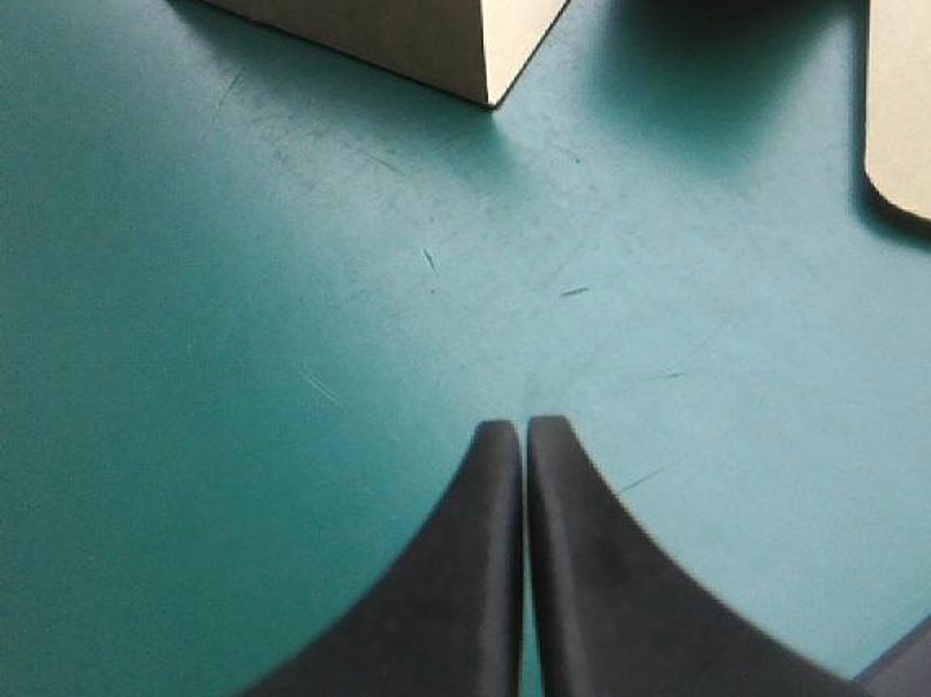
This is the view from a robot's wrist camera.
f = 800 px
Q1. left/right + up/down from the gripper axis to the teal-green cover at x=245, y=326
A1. 0.090 meters left, 0.043 meters down

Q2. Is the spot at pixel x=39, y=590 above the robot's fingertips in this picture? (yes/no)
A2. no

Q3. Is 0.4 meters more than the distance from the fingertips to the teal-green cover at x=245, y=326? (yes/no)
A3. yes

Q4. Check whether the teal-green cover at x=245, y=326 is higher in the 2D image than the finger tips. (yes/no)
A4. yes

